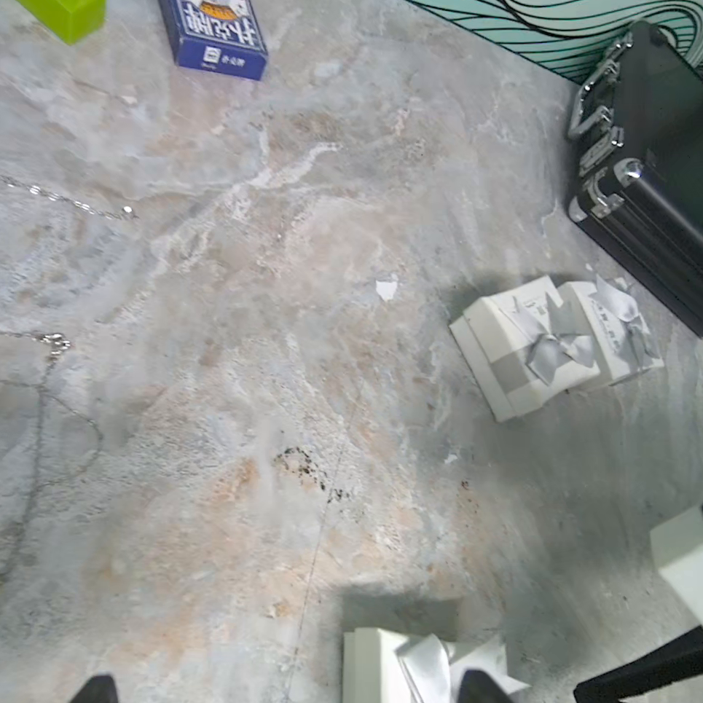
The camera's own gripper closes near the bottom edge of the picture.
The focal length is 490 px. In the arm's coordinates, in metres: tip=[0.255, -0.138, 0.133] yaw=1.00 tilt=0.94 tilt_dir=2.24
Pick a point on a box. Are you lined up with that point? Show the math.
Box: at (206, 8)
Where the gripper would land if it went straight down: (162, 657)
Gap right in the image ≈ -0.012 m (measured in the arm's xy plane; from this camera angle, the point appears right of the landing spot)
Gap up in the image ≈ 0.352 m
Image right, in the arm's axes = (cos(yaw), sin(yaw)) = (cos(1.00), sin(1.00)) = (0.540, 0.841)
Image up, in the arm's axes = (-sin(yaw), cos(yaw)) = (-0.841, 0.540)
Move = gap right * image right + gap up * image up = -0.012 * (0.540, 0.841) + 0.352 * (-0.841, 0.540) = (-0.303, 0.180) m
Goal = tip + move = (0.255, -0.138) + (-0.303, 0.180) = (-0.048, 0.042) m
Length of the move = sqrt((-0.303)^2 + 0.180^2) = 0.352 m
Lined up (within 0.02 m)? 0.352 >= 0.02, so no
